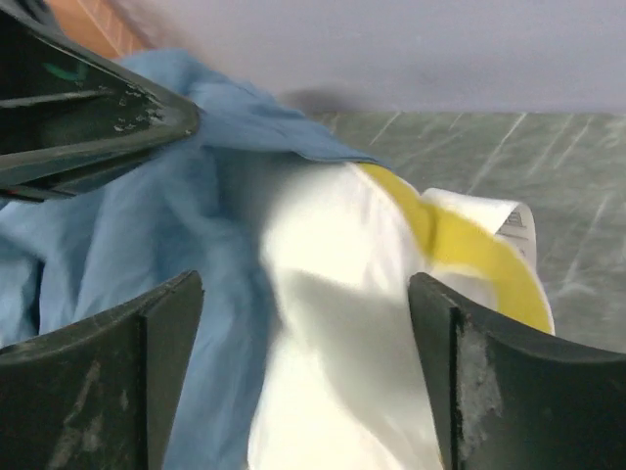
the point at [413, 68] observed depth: 444 millimeters.
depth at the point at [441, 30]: 388 millimeters.
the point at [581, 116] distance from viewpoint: 394 millimeters.
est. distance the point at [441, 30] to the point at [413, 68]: 60 millimeters.
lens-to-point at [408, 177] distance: 443 millimeters.
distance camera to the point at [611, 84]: 361 millimeters.
